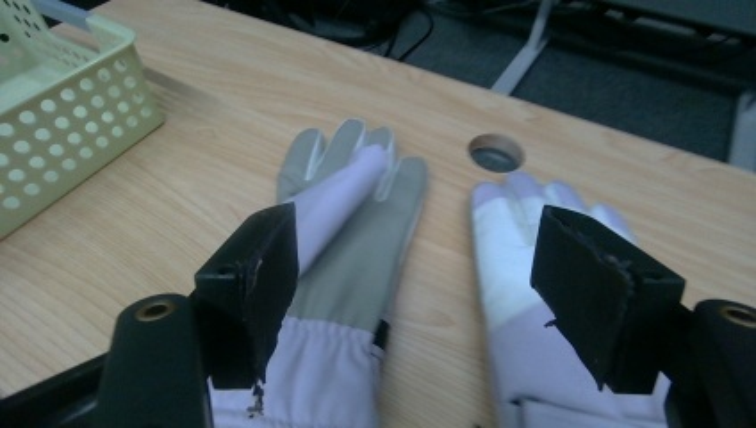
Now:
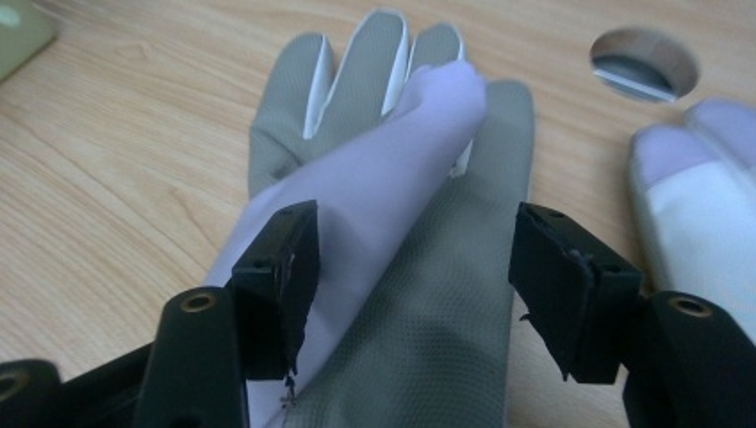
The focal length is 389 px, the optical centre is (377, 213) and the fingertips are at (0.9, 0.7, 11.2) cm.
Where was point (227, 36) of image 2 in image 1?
[264, 127]
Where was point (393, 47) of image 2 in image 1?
[356, 137]
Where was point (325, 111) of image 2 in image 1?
[318, 167]
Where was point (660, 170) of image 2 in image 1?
[479, 201]
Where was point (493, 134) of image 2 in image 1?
[401, 182]
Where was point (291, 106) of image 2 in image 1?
[300, 164]
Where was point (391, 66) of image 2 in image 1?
[354, 146]
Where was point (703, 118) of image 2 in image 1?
[508, 179]
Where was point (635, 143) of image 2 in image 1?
[473, 190]
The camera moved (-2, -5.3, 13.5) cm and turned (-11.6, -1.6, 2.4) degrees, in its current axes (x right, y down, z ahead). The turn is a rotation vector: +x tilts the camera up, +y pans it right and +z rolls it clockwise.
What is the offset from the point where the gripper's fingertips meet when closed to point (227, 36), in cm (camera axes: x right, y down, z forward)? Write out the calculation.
Match in image 1: (264, 127)
Lens distortion: small
Corrected for the turn = (264, 127) rotated by (11.6, 1.6, -2.4) degrees = (263, 45)
Disparity in x = 263 - 227 = 36 px
Pixels from centre = 263 - 377 = -114 px
Depth = (focal length * move right - pixels from centre * move ahead) / disparity = (389 * (-2) - (-114) * 13.5) / 36 = (-778 - (-1539)) / 36 = 761 / 36 = 21.1 cm
Right of the camera = (x - centre x) * depth / focal length = (227 - 377) * 21.1 / 389 = -8.1 cm
Down from the camera = (y - centre y) * depth / focal length = (36 - 213) * 21.1 / 389 = -9.6 cm
From the fingertips = (right, down, depth) - fingertips = (-8.1, -9.6, 21.1) - (0.9, 0.7, 11.2) = (-9.0, -10.3, 9.9) cm
Between the fingers? no
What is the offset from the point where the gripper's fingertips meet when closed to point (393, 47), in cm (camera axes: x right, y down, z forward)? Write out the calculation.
Match in image 1: (356, 137)
Lens distortion: small
Corrected for the turn = (356, 137) rotated by (11.6, 1.6, -2.4) degrees = (361, 52)
Disparity in x = 361 - 393 = -32 px
Pixels from centre = 361 - 377 = -16 px
Depth = (focal length * move right - pixels from centre * move ahead) / disparity = (389 * (-2) - (-16) * 13.5) / (-32) = (-778 - (-216)) / (-32) = -562 / (-32) = 17.6 cm
Right of the camera = (x - centre x) * depth / focal length = (393 - 377) * 17.6 / 389 = 0.7 cm
Down from the camera = (y - centre y) * depth / focal length = (47 - 213) * 17.6 / 389 = -7.5 cm
From the fingertips = (right, down, depth) - fingertips = (0.7, -7.5, 17.6) - (0.9, 0.7, 11.2) = (-0.2, -8.2, 6.4) cm
Between the fingers? no
